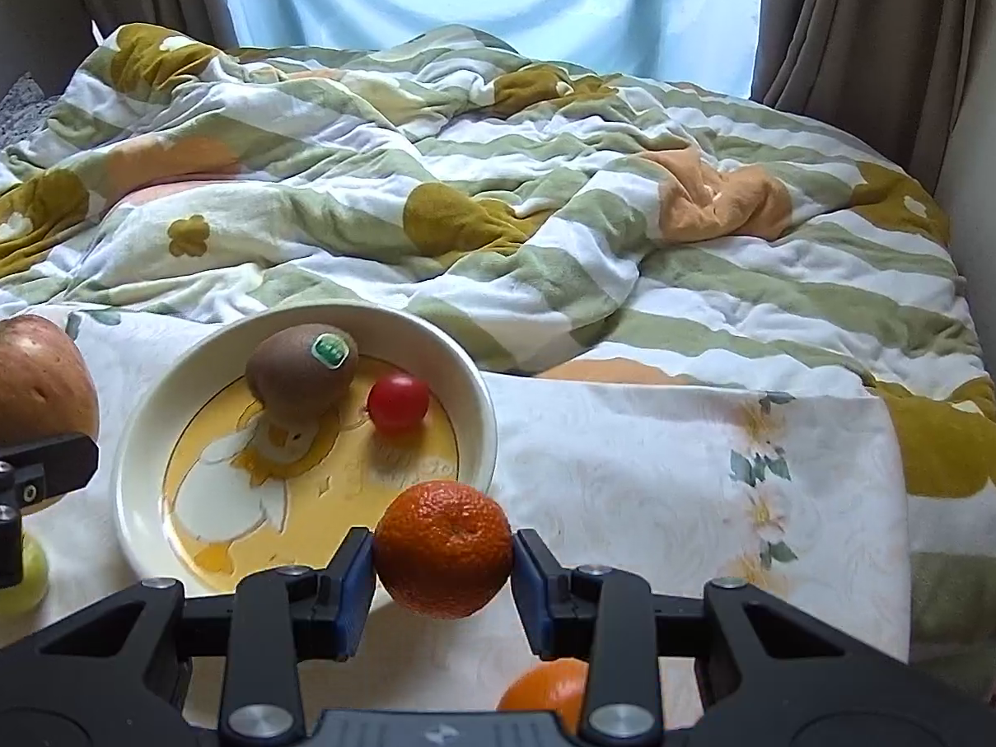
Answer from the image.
**To stretch a string straight from the camera to one object, which needs the shorter string, the small red cherry tomato seen at x=399, y=403 or the bumpy orange mandarin seen at x=444, y=547?**
the bumpy orange mandarin

**In a coordinate system for this image where y increases upward, would the small red cherry tomato seen at x=399, y=403 get a lower y value than the bumpy orange mandarin seen at x=444, y=547?**
no

